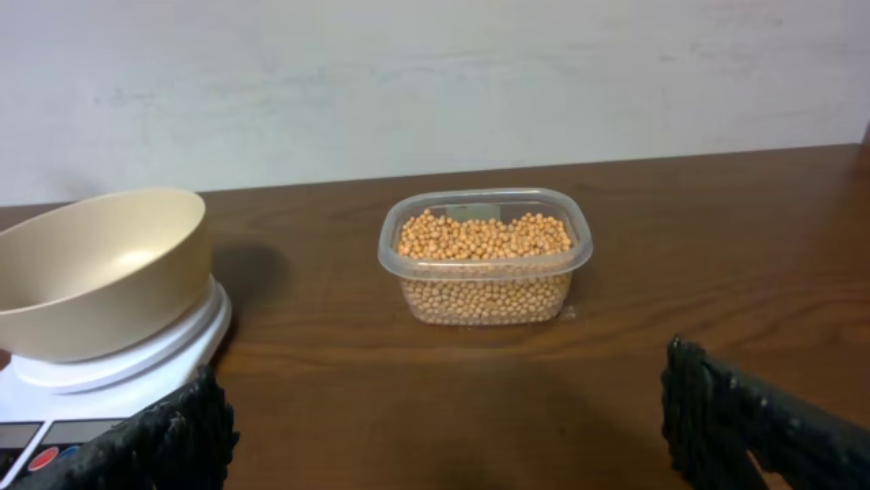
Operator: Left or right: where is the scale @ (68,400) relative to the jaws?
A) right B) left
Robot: B
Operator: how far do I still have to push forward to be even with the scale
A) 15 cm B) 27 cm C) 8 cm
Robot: A
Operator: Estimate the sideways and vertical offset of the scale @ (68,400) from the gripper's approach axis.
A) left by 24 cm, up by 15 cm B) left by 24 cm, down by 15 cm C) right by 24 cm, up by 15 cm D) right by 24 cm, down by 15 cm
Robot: B
